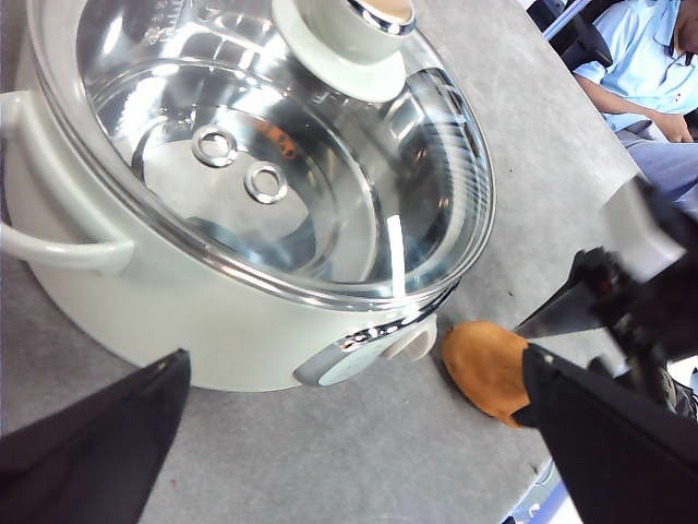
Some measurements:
1. Given a maximum fingertip travel of 73 millimeters, is the pale green pot near (x=165, y=317) out of reach of the gripper?
A. No
B. Yes
B. Yes
2. Seen from the wrist camera, is moving the orange-brown potato near (x=484, y=370) toward the pale green pot near (x=165, y=317) a move to the right or to the left?
A. left
B. right
A. left
3. The orange-brown potato near (x=484, y=370) doesn't move, so does the pale green pot near (x=165, y=317) have to travel farther from the camera or closer to the camera to get to it?
A. farther
B. closer
A. farther
